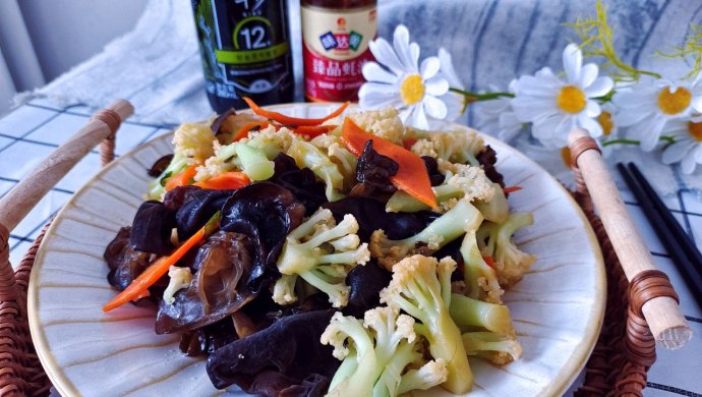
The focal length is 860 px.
What's the overall length of the cauliflower floret located at (431,313)? No need to be exact.
Answer:
I make the cauliflower floret located at (431,313) about 6cm.
Set the gripper width for the white daisy flower located at (562,100): how wide is it? No need to be exact.
Answer:
About 5cm across.
Give me the longest visible dimension of the carrot slice located at (161,267). No need to be exact.
Answer:
I'd guess 6cm.
which is nearer, the white daisy flower located at (562,100) or the cauliflower floret located at (431,313)
Answer:
It's the cauliflower floret.
